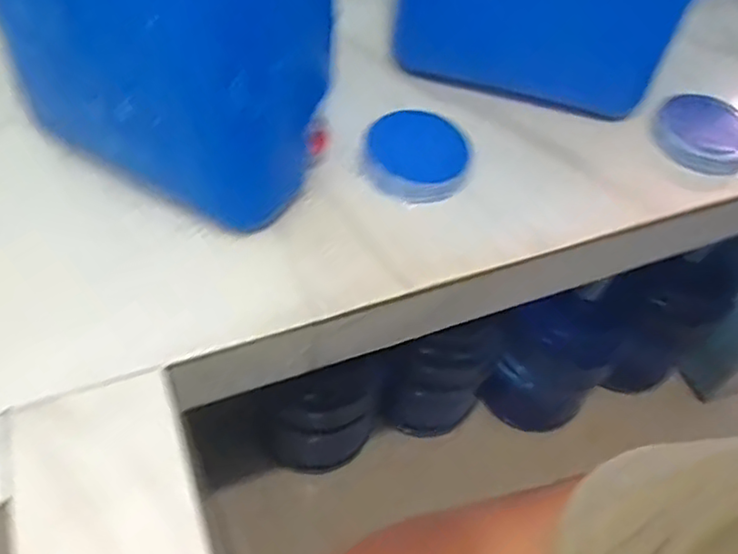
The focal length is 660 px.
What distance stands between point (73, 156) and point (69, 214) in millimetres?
62

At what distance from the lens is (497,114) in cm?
80.3

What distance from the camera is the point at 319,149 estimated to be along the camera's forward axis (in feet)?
2.262

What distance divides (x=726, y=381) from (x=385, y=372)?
860 millimetres

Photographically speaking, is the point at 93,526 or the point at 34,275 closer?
the point at 93,526

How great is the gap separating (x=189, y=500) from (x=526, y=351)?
3.020 ft

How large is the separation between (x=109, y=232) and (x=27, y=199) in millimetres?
79

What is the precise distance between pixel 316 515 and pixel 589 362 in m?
0.667

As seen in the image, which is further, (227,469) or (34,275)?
(227,469)

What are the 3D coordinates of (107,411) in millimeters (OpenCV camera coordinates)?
(-212, 110, 535)

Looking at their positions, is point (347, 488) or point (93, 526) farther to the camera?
point (347, 488)

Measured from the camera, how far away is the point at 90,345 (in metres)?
0.614

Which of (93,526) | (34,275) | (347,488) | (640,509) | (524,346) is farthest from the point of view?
(347,488)

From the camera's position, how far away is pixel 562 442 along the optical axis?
1.678 m

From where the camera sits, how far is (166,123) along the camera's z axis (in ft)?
1.810

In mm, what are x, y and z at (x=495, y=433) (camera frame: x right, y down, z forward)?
(321, 397, 1690)

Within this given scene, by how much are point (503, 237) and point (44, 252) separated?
454mm

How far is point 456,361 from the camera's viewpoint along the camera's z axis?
1.287 m

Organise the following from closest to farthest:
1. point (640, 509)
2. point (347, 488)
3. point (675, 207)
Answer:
point (640, 509)
point (675, 207)
point (347, 488)

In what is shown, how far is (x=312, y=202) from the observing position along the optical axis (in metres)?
0.688

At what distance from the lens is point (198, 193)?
621mm

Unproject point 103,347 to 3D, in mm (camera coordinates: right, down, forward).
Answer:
(-250, 66, 617)

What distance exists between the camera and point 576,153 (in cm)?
76.6
